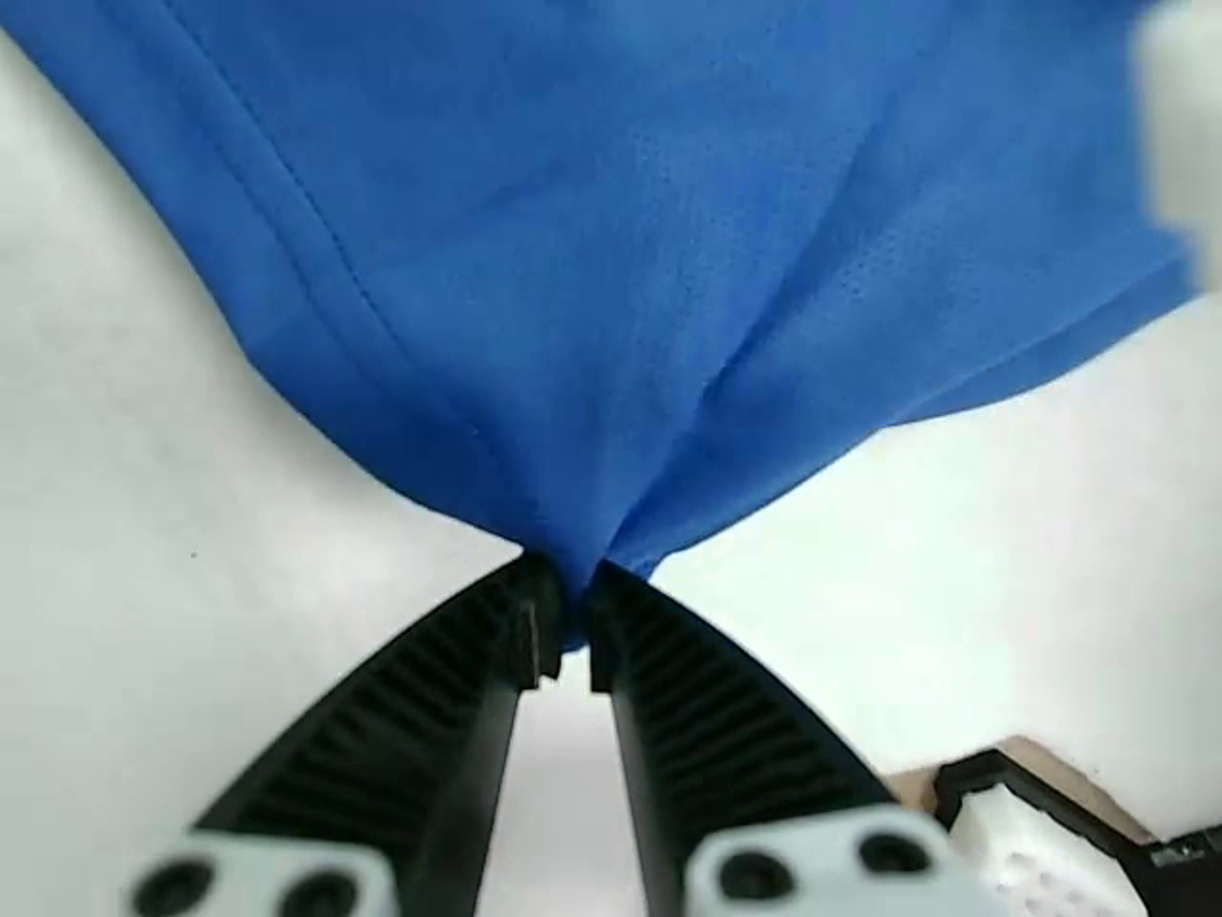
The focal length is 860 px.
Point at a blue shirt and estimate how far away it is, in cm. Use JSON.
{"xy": [671, 249], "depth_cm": 14.3}
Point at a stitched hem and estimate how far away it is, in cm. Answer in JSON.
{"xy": [314, 249], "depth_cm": 14.4}
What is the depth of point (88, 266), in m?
0.15
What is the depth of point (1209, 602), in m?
0.18
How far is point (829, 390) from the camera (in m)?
0.15
